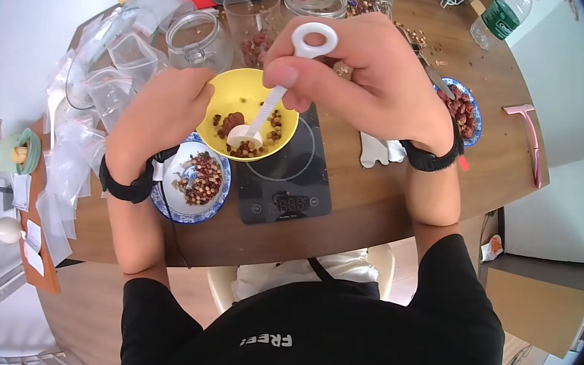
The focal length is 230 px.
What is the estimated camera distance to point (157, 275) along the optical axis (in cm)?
27.8

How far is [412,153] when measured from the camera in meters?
0.186

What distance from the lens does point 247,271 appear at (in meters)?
0.492

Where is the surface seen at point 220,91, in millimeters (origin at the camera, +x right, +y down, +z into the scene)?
(-94, -120, 272)

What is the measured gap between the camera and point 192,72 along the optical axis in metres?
0.184

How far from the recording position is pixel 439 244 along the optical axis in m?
0.264

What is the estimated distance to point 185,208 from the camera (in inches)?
13.50

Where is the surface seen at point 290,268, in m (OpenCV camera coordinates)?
(-0.002, 0.190, 0.475)

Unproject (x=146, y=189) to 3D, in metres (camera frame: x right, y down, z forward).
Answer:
(-0.151, 0.008, 0.202)

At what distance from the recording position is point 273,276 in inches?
18.05

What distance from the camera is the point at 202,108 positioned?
0.207 m

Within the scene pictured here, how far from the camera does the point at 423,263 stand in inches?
10.92
